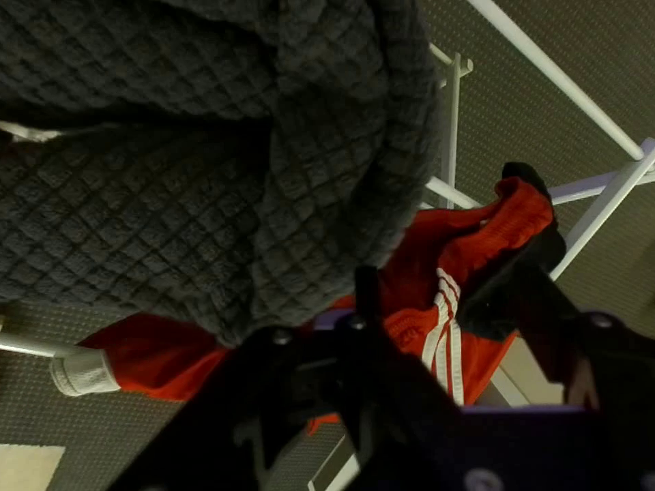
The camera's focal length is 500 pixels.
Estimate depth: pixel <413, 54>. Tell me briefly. The z-distance from the camera to pixel <413, 54> is 24.2 centimetres.
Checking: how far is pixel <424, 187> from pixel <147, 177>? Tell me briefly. The distance of pixel <424, 187> from pixel <147, 177> is about 14.6 centimetres.
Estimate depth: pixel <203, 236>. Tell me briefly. The distance from the camera to pixel <203, 236> is 27.3 centimetres.
